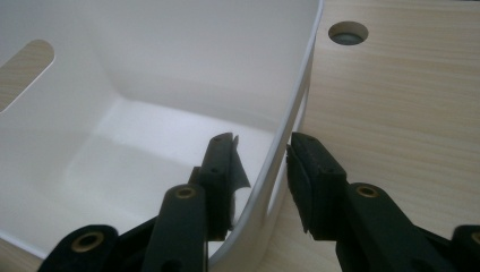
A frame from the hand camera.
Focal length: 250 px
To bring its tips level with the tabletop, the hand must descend 12.7 centimeters.
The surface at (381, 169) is 0.0 centimeters above the tabletop.
